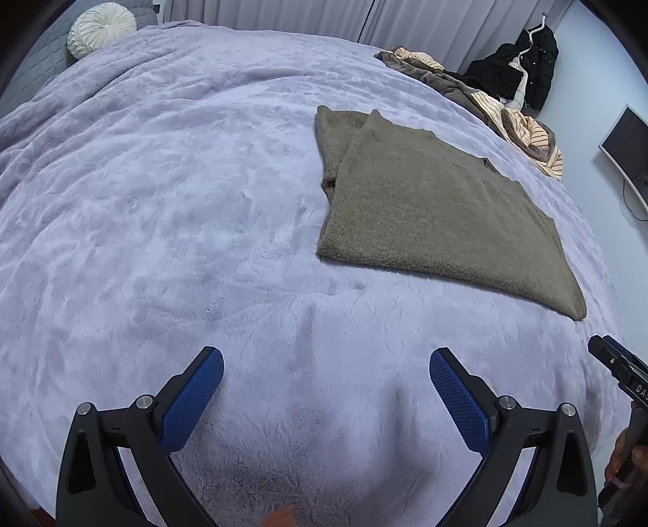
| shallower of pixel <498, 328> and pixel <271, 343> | pixel <271, 343> |
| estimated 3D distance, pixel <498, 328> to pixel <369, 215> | 15.3 cm |
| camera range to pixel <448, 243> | 20.7 cm |
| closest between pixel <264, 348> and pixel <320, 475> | pixel <320, 475> |
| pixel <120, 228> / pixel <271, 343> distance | 16.1 cm |
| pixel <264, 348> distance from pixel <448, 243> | 17.7 cm |
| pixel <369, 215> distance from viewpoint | 21.0 cm |
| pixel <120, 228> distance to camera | 15.3 cm |
